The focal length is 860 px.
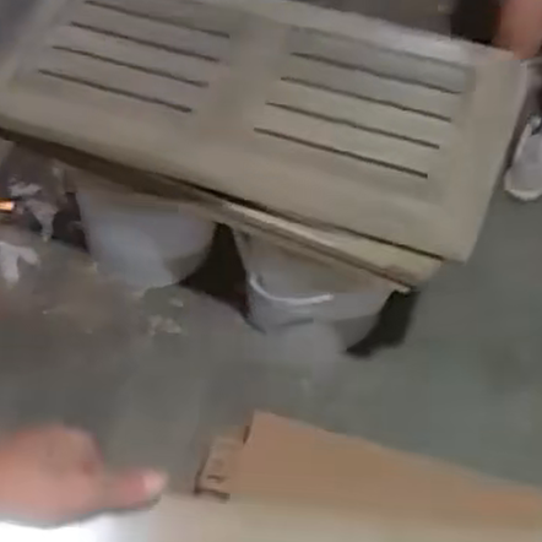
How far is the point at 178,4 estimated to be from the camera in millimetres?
1412

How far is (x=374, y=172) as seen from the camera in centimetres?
125.0

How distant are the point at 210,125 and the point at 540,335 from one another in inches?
29.92

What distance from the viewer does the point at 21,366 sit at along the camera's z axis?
1578mm

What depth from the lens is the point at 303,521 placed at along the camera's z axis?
0.66m

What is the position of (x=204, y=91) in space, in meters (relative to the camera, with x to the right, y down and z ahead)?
(-0.103, -0.266, 1.306)

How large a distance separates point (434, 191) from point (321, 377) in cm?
52.7

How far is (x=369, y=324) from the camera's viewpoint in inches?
63.43

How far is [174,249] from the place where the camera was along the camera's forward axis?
63.37 inches

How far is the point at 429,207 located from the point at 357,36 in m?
0.32

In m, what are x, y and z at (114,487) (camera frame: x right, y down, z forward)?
(-0.109, 0.152, 0.584)

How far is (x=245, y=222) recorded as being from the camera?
1283 millimetres

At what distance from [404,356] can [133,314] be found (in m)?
0.51

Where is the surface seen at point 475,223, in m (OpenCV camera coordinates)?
(0.267, -0.060, 1.197)

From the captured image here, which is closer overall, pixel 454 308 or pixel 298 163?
pixel 298 163

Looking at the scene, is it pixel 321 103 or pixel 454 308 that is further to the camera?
pixel 454 308

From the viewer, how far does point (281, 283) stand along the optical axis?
1.40m

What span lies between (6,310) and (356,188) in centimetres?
76.9

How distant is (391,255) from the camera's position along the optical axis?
3.991 ft

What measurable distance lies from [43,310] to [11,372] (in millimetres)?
137
